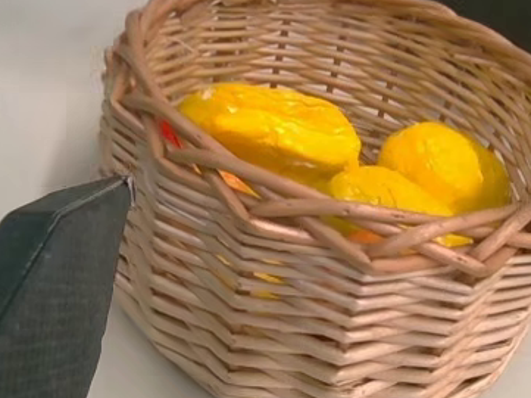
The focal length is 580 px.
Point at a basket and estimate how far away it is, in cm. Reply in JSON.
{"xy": [325, 333], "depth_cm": 15.6}
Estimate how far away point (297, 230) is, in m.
0.143
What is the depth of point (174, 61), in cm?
25.2
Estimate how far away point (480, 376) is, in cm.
19.3
